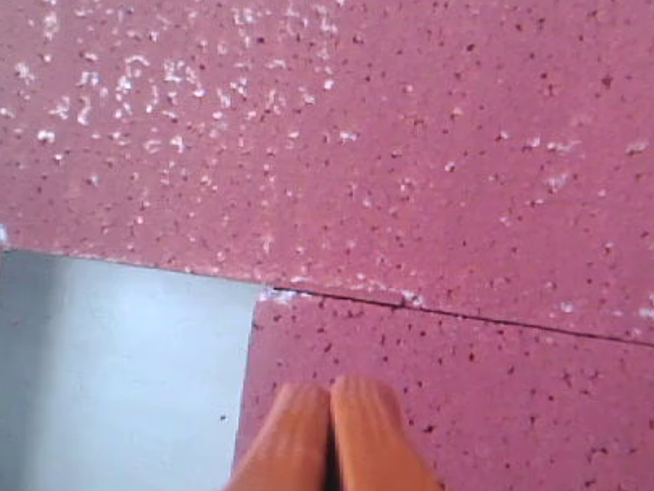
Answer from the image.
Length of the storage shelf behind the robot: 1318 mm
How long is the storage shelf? The storage shelf is 1318 mm long.
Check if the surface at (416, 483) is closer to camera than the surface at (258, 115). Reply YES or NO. YES.
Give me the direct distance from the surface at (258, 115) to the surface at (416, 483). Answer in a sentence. The distance from the surface at (258, 115) to the surface at (416, 483) is 14.5 centimetres.
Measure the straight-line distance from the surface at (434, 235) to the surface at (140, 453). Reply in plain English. Straight-line distance, the surface at (434, 235) to the surface at (140, 453): 13.7 centimetres.
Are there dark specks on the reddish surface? Yes, it has many dark specks.
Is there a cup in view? No, there is no cup in view.
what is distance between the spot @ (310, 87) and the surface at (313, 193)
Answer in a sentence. The distance from the spot @ (310, 87) to the surface at (313, 193) is 2.9 centimetres.
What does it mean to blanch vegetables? Boil briefly, then cool in ice water.
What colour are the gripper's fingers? Orange.
